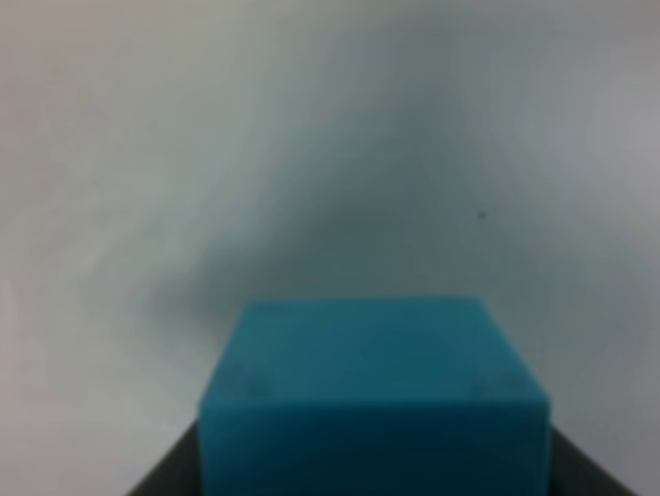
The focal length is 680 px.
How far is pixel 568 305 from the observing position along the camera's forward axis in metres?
0.188

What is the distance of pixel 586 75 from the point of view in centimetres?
19.0

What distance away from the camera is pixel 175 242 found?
0.591 feet

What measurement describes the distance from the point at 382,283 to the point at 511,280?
0.035 m

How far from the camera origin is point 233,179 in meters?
0.185

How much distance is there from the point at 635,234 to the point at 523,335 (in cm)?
4.3

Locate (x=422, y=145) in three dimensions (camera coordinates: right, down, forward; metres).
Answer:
(0.025, -0.028, 0.187)

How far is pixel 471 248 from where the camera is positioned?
185mm

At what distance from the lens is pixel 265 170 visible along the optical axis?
18.6 centimetres

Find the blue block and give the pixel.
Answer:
[373,410]

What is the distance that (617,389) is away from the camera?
190 mm

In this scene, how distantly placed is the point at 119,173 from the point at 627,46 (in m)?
0.141

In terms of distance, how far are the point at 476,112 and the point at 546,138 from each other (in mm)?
21

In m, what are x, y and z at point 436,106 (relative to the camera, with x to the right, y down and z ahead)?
(0.029, -0.038, 0.188)

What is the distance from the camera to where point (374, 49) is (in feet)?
0.609
